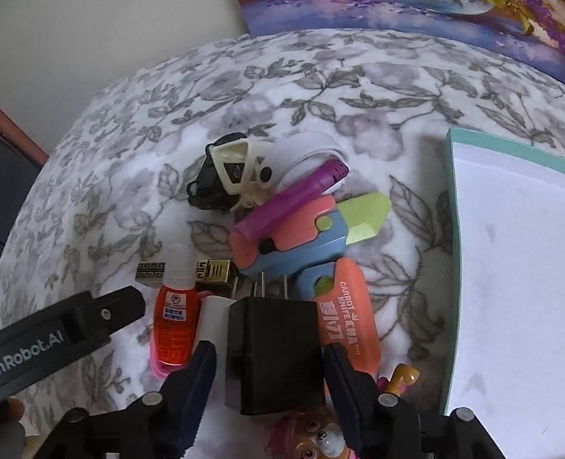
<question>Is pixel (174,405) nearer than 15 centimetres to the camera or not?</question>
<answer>yes</answer>
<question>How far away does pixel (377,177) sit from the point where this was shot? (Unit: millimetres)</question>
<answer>approx. 184 millimetres</answer>
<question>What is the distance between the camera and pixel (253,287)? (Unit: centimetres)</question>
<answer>approx. 15.6 centimetres</answer>
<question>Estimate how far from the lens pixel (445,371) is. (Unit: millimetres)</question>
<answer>approx. 104 millimetres</answer>
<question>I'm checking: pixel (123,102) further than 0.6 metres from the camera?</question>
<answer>no</answer>
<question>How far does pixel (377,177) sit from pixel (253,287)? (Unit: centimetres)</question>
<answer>approx. 11.4 centimetres</answer>
